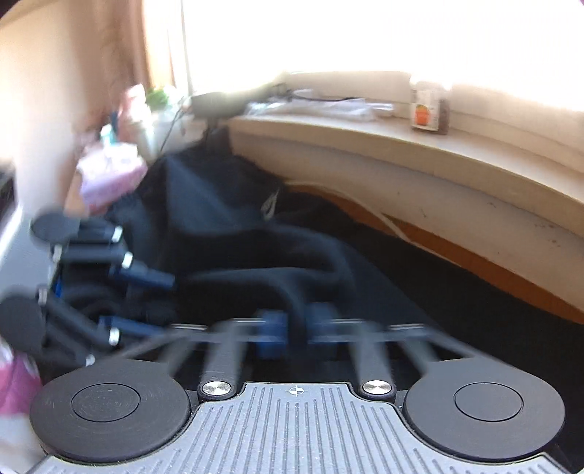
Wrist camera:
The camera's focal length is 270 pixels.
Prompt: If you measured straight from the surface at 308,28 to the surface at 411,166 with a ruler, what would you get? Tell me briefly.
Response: Looks like 38.8 cm.

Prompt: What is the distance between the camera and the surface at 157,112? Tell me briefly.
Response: Approximately 56.1 cm.

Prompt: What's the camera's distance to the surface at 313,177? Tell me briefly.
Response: Roughly 38.5 cm from the viewpoint.

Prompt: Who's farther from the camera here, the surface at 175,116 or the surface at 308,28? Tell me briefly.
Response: the surface at 175,116

